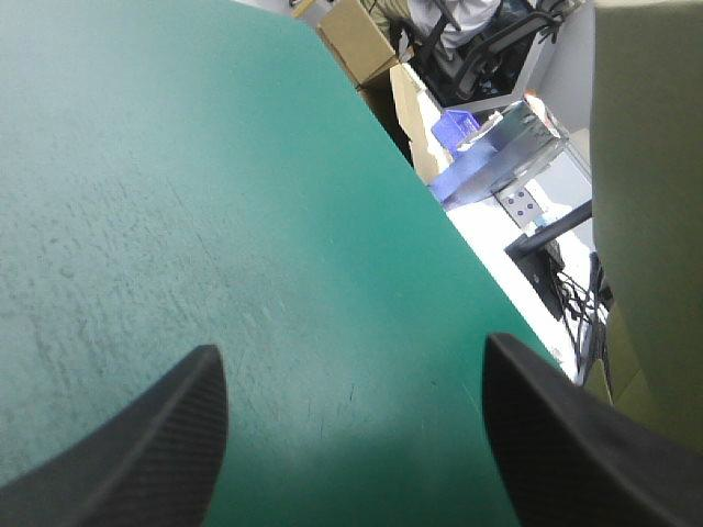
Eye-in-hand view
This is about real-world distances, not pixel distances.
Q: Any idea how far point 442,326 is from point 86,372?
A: 42.0 centimetres
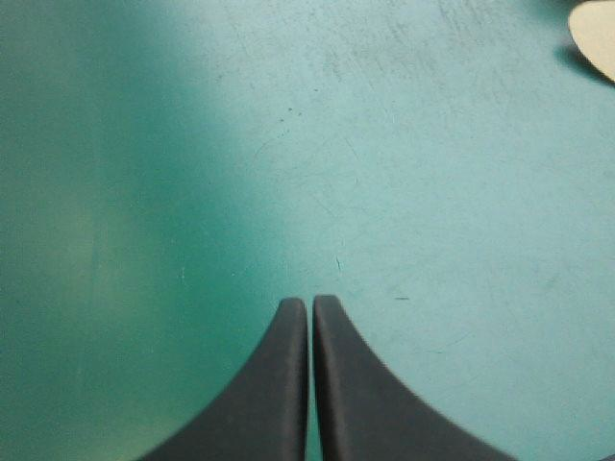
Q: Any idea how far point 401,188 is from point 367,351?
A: 29.5 centimetres
